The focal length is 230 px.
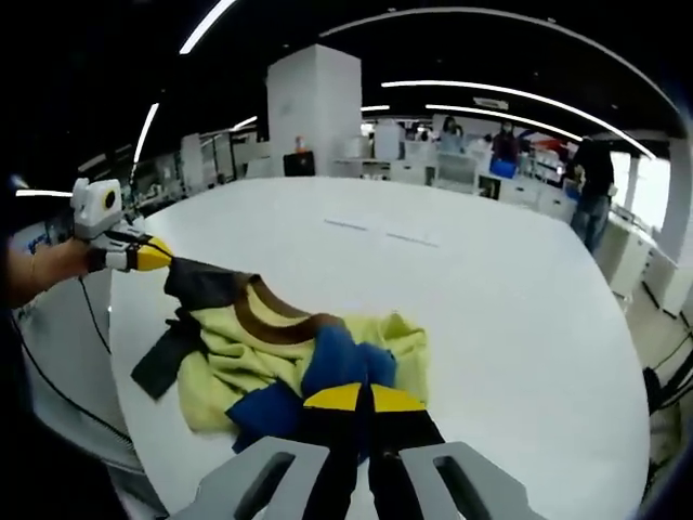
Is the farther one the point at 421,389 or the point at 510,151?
the point at 510,151

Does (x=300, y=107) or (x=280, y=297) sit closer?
(x=280, y=297)

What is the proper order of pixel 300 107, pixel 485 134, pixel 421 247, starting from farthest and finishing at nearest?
pixel 485 134, pixel 300 107, pixel 421 247

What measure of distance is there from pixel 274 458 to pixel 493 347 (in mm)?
253

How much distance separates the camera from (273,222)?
0.592m

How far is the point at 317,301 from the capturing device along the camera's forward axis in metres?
0.309

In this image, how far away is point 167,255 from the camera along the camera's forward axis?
20.5 centimetres

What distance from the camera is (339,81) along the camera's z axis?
226.8cm

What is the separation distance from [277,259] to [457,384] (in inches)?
14.16

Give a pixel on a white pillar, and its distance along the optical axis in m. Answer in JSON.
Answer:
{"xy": [313, 107], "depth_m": 2.230}

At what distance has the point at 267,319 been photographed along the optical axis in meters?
0.222

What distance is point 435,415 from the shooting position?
0.546 ft

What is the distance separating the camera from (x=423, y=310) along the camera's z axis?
0.940ft

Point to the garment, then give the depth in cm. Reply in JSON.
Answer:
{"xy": [272, 341], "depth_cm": 20.3}

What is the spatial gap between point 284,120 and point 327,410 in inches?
135.78

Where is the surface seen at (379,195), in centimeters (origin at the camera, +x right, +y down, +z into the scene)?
(7.3, -30.1, 79.2)

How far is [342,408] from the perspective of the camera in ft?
0.267

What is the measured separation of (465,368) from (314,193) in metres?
0.833

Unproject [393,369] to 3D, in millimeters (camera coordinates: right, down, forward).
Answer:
(30, 79, 187)
